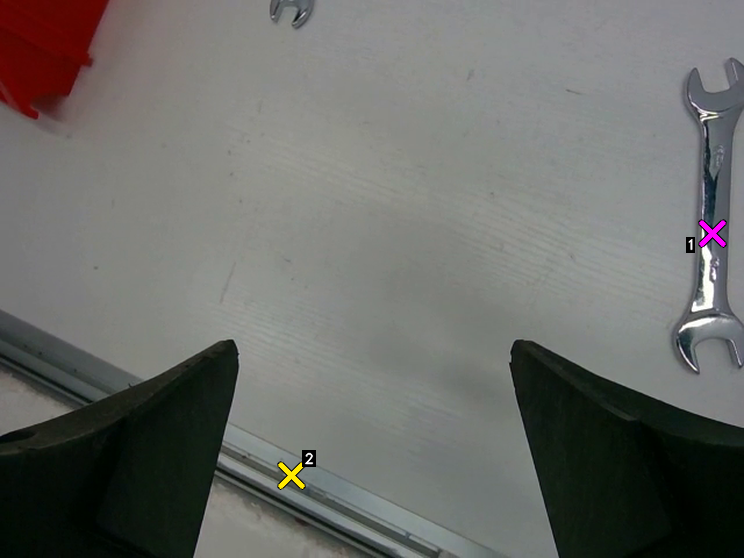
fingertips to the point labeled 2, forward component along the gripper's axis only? Approx. 1 in.
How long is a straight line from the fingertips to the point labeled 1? Distance is 8 in.
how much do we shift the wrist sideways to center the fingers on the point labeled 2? About 2 in left, I think.
